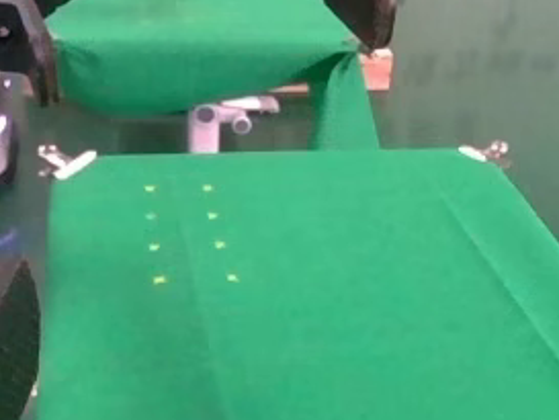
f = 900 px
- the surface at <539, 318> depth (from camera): 84.3 cm.
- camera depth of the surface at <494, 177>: 106.3 cm.
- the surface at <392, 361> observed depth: 79.5 cm.
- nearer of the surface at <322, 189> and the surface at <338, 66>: The surface at <322, 189>.
